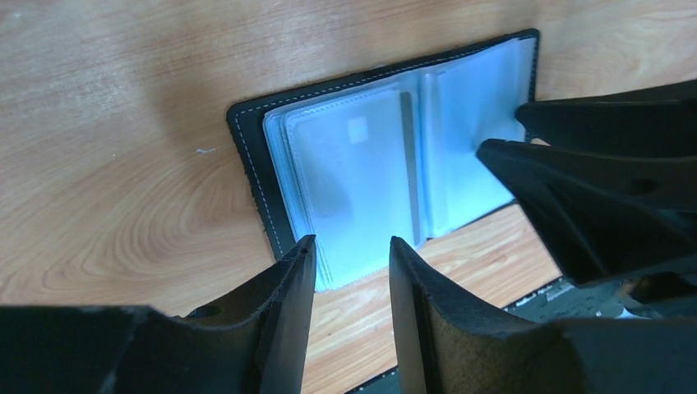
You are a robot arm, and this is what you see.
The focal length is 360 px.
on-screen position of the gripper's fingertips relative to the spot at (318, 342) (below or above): above
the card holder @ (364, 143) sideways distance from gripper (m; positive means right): 0.005
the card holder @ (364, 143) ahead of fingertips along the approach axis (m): 0.036
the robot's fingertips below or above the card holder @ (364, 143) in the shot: below
